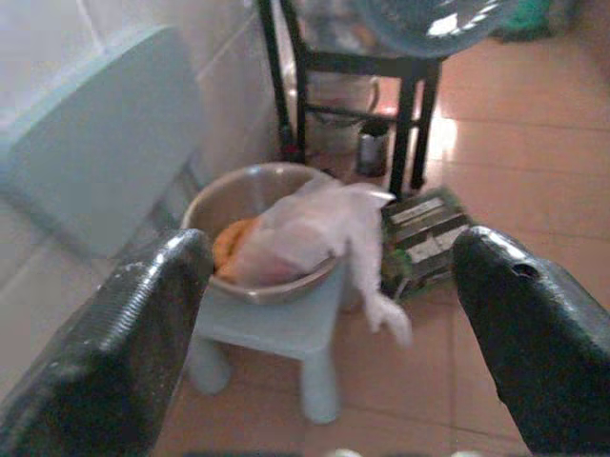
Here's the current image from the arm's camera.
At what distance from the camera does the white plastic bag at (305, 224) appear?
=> 556 mm
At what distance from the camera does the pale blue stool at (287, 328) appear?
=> 605 mm
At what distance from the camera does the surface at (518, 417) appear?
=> 74 mm
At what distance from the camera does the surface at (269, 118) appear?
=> 1087 mm
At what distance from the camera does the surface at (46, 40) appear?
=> 423 mm
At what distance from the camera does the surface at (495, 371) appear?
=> 81 mm
